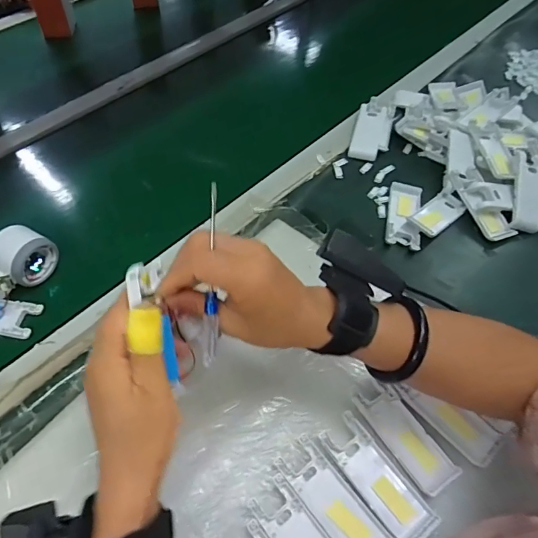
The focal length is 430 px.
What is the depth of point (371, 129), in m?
0.636
